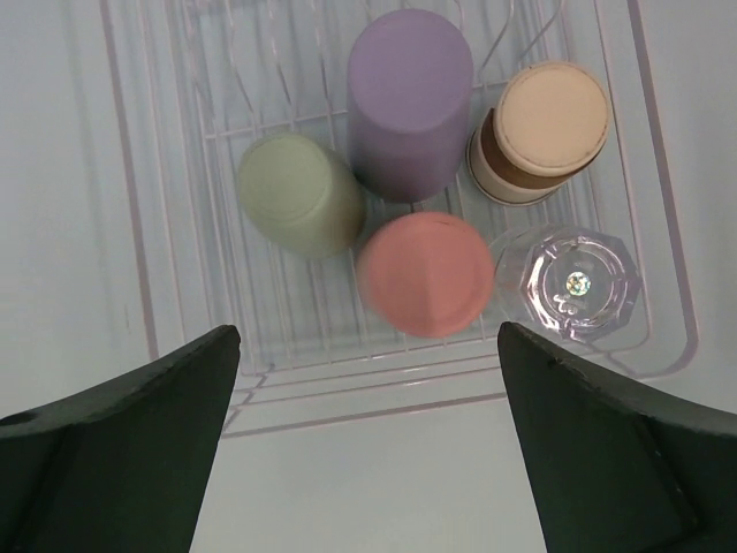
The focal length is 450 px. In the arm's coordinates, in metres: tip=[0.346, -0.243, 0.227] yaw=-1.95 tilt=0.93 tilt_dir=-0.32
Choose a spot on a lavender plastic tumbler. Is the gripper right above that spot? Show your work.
Lavender plastic tumbler: pixel (410, 63)
Where the gripper would land: (379, 323)
Offset right in the image ≈ 0.015 m
Offset up in the image ≈ 0.123 m
Image right, in the arm's axes = (cos(yaw), sin(yaw)) = (cos(-1.95), sin(-1.95)) = (-0.370, -0.929)
Image up, in the arm's axes = (-sin(yaw), cos(yaw)) = (0.929, -0.370)
Move = offset right × image right + offset up × image up = 0.015 × (-0.370, -0.929) + 0.123 × (0.929, -0.370) = (0.109, -0.059) m
Target = tip + move = (0.346, -0.243) + (0.109, -0.059) = (0.455, -0.302) m
Distance to move = √(0.109² + (-0.059)²) = 0.124 m
Lined up (within 0.02 m)? 0.124 ≥ 0.02, so no
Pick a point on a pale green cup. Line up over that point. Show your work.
Pale green cup: pixel (301, 195)
Where the gripper would land: (379, 323)
Offset right in the image ≈ -0.042 m
Offset up in the image ≈ 0.066 m
Image right, in the arm's axes = (cos(yaw), sin(yaw)) = (cos(-1.95), sin(-1.95)) = (-0.370, -0.929)
Image up, in the arm's axes = (-sin(yaw), cos(yaw)) = (0.929, -0.370)
Move = offset right × image right + offset up × image up = -0.042 × (-0.370, -0.929) + 0.066 × (0.929, -0.370) = (0.077, 0.015) m
Target = tip + move = (0.346, -0.243) + (0.077, 0.015) = (0.423, -0.228) m
Distance to move = √(0.077² + 0.015²) = 0.078 m
Already lined up (within 0.02 m)? 0.078 ≥ 0.02, so no
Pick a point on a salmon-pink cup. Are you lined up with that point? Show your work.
Salmon-pink cup: pixel (426, 267)
Where the gripper would land: (379, 323)
Offset right in the image ≈ 0.022 m
Offset up in the image ≈ 0.026 m
Image right, in the arm's axes = (cos(yaw), sin(yaw)) = (cos(-1.95), sin(-1.95)) = (-0.370, -0.929)
Image up, in the arm's axes = (-sin(yaw), cos(yaw)) = (0.929, -0.370)
Move = offset right × image right + offset up × image up = 0.022 × (-0.370, -0.929) + 0.026 × (0.929, -0.370) = (0.016, -0.030) m
Target = tip + move = (0.346, -0.243) + (0.016, -0.030) = (0.362, -0.273) m
Distance to move = √(0.016² + (-0.030)²) = 0.034 m
Lined up (within 0.02 m)? 0.034 ≥ 0.02, so no
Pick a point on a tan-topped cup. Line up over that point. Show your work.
Tan-topped cup: pixel (546, 129)
Where the gripper would land: (379, 323)
Offset right in the image ≈ 0.092 m
Offset up in the image ≈ 0.106 m
Image right, in the arm's axes = (cos(yaw), sin(yaw)) = (cos(-1.95), sin(-1.95)) = (-0.370, -0.929)
Image up, in the arm's axes = (-sin(yaw), cos(yaw)) = (0.929, -0.370)
Move = offset right × image right + offset up × image up = 0.092 × (-0.370, -0.929) + 0.106 × (0.929, -0.370) = (0.064, -0.125) m
Target = tip + move = (0.346, -0.243) + (0.064, -0.125) = (0.410, -0.368) m
Distance to move = √(0.064² + (-0.125)²) = 0.140 m
Already lined up (within 0.02 m)? 0.140 ≥ 0.02, so no
